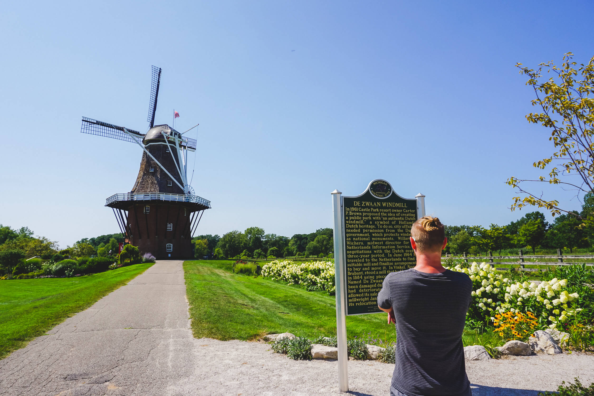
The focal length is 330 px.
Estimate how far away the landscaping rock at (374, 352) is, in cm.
580.5
